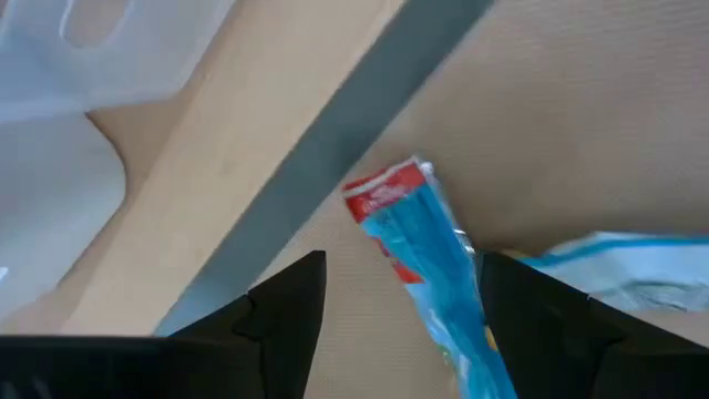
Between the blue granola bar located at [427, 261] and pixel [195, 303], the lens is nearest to the blue granola bar located at [427, 261].
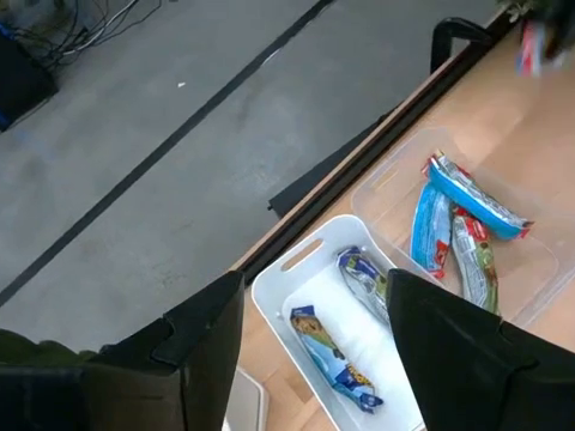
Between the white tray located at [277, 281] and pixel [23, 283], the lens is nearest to the white tray located at [277, 281].
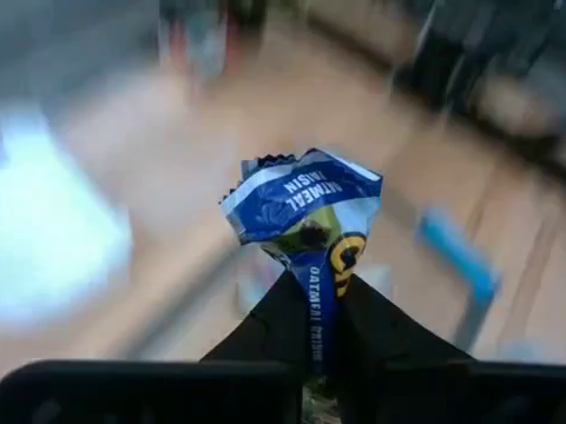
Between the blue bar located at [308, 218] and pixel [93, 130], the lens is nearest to the blue bar located at [308, 218].
